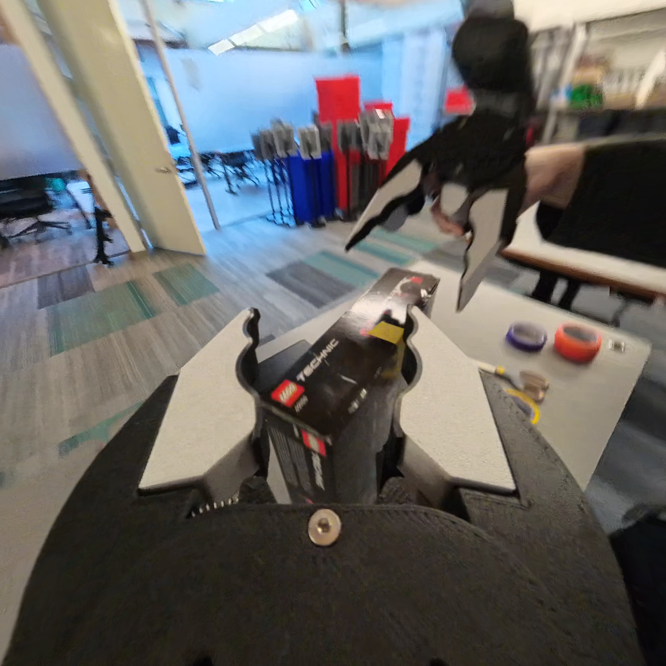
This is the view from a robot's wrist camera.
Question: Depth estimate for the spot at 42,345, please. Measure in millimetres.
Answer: Roughly 2141 mm.

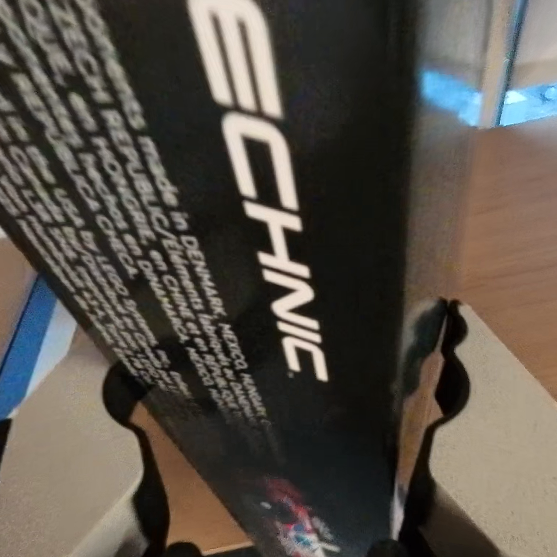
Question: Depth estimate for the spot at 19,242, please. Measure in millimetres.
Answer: Roughly 78 mm.

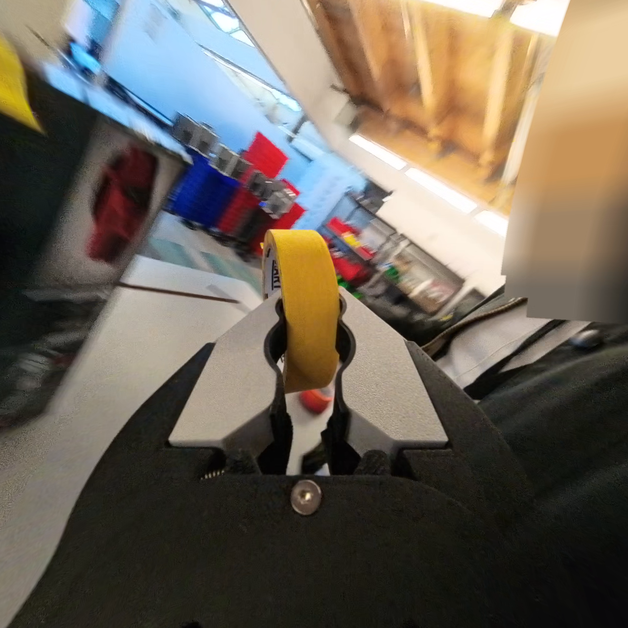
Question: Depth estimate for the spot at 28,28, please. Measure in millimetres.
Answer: Roughly 2090 mm.

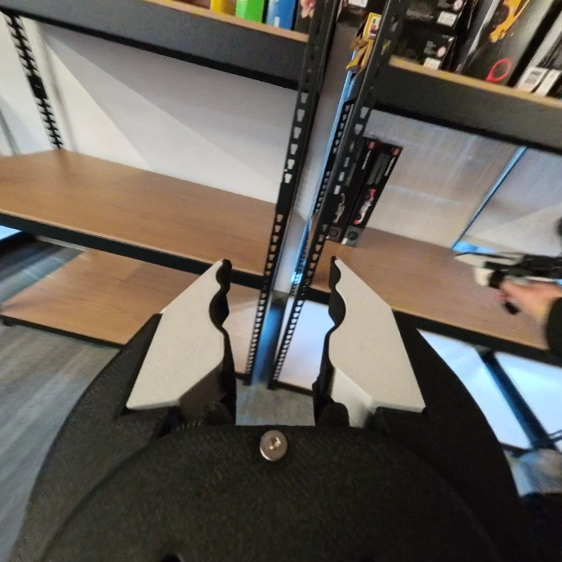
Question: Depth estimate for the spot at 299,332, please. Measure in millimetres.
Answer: Roughly 1331 mm.

